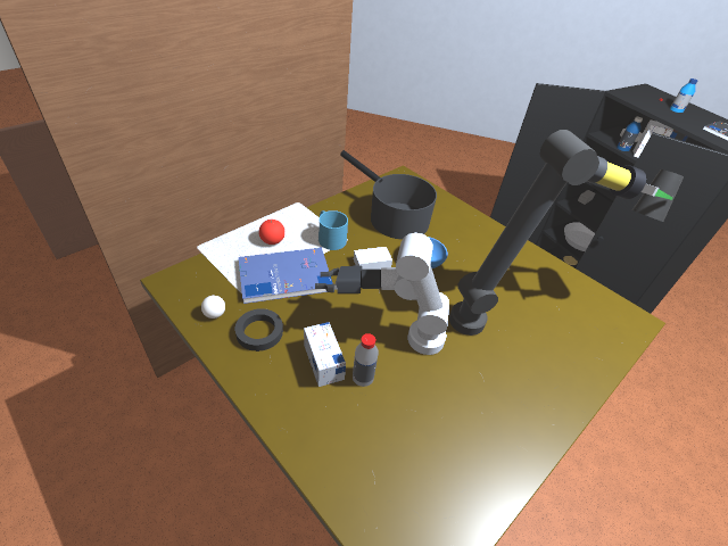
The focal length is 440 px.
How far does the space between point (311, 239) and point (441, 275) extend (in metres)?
0.41

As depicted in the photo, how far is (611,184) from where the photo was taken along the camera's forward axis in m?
0.96

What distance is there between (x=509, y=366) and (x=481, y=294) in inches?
7.71

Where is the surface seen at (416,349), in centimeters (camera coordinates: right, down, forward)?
(12.8, 18.6, 107.5)

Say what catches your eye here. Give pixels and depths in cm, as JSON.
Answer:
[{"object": "cup", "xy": [659, 203], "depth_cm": 99.6}, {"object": "book", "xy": [282, 274], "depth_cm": 120.8}, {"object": "box", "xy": [324, 354], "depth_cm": 97.5}, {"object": "bottle", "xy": [365, 361], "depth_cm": 93.3}]

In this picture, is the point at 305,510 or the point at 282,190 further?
the point at 282,190

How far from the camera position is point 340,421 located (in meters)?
0.94

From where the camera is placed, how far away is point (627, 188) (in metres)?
0.96

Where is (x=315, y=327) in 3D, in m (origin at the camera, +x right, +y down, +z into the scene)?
(-0.112, 0.125, 1.028)

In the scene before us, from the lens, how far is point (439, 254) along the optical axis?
1.33m

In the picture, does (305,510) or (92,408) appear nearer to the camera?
(305,510)

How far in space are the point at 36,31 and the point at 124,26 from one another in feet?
0.64

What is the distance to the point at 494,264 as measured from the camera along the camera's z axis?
1002 millimetres

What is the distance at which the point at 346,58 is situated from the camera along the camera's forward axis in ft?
5.54

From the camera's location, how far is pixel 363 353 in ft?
3.04

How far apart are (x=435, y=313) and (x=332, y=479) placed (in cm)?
40.2

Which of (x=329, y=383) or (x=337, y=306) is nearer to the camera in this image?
(x=329, y=383)

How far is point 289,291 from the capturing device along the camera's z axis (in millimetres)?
1165
